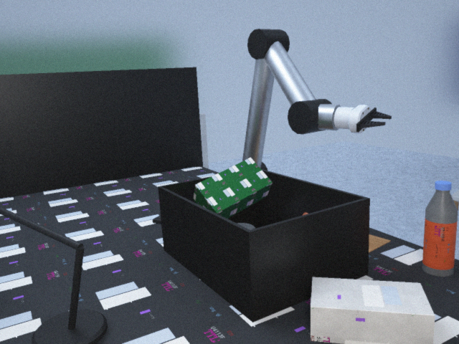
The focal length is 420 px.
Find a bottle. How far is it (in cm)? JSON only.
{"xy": [440, 232], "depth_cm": 84.6}
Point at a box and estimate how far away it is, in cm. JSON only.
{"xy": [370, 312], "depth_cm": 64.6}
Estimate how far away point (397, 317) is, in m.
0.638
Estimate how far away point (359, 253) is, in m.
0.864
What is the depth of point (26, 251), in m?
1.110
